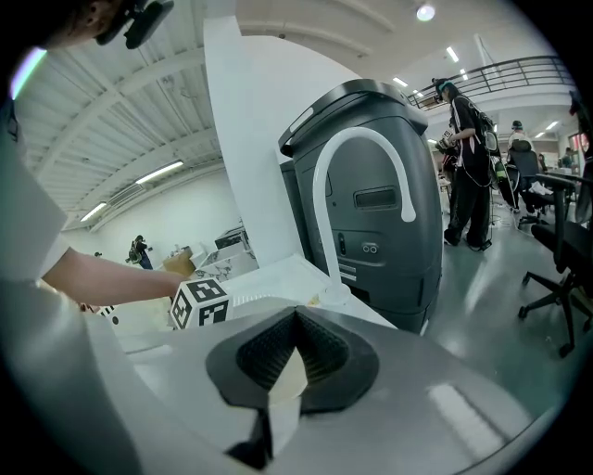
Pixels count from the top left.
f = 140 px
Operator: Work out whether point (258,224) or point (191,226) is the more distant one.
Robot: Point (191,226).
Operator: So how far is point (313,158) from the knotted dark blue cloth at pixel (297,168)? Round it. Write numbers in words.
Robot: Knotted dark blue cloth not found.
Operator: Point to a grey machine.
Robot: (372,203)
